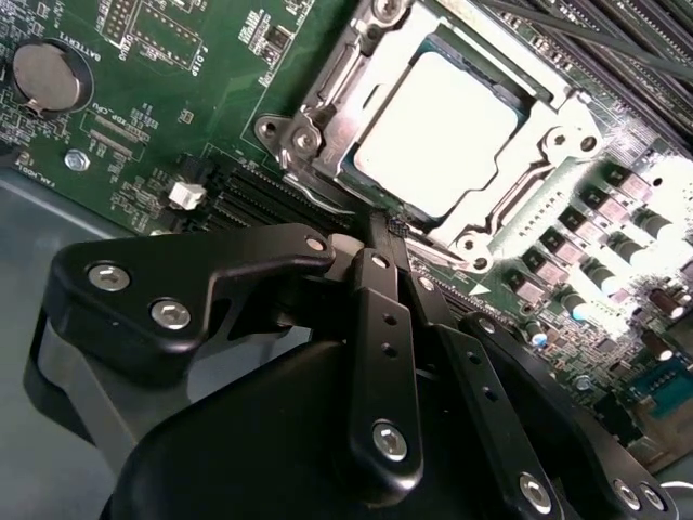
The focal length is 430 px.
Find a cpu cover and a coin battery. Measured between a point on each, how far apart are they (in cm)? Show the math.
Cpu cover: at (325, 103), depth ≈ 13.5 cm
Coin battery: at (43, 75), depth ≈ 13.2 cm
Gap in the image plane ≈ 8.8 cm
Depth gap = 13.5 − 13.2 = 0.3 cm
Distance = √(gap in the image plane² + depth gap²) = √(8.8² + 0.3²) = 8.8 cm
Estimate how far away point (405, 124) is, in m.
0.137
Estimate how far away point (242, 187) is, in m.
0.151
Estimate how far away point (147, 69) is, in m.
0.137
